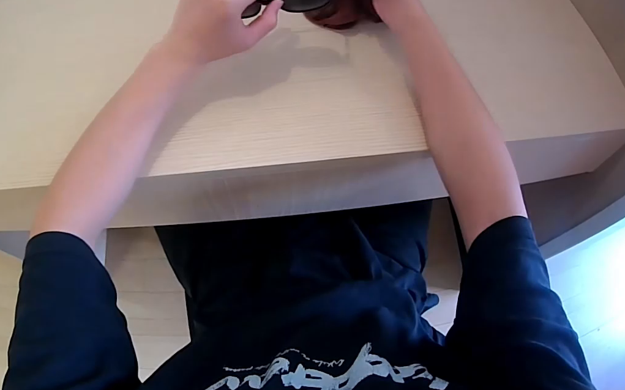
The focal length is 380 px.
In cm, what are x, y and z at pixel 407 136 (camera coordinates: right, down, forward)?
(10.0, -5.8, 38.1)

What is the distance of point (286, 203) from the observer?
45.9 centimetres

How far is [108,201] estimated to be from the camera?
319mm

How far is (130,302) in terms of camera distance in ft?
3.49

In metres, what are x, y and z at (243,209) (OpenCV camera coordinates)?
(-0.084, 0.018, 0.455)

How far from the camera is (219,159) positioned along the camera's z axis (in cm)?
35.6

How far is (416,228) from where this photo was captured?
620 mm

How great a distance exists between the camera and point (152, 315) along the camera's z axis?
3.568ft

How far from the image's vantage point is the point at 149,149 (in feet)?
1.11

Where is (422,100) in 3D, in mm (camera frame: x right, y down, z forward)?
(115, -90, 360)

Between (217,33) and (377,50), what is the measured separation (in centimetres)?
19.6

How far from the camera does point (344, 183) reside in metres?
0.43

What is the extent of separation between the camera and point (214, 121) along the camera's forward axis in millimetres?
360
